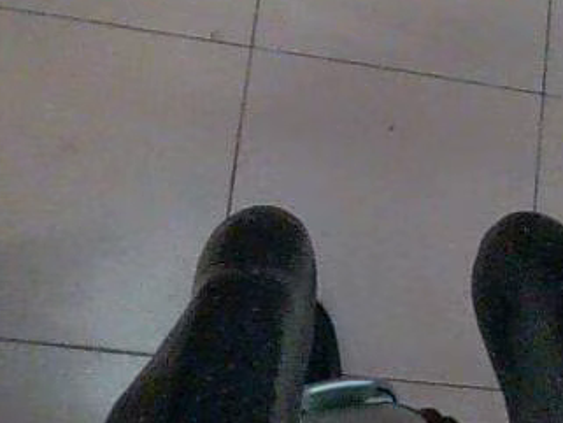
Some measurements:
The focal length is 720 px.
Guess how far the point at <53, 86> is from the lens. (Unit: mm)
657 mm.
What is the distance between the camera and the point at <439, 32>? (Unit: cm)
67.6 cm.
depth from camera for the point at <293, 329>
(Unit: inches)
3.0 in.
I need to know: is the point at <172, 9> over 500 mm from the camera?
Yes.
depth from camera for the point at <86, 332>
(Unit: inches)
25.5 in.
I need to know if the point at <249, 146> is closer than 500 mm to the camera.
No.
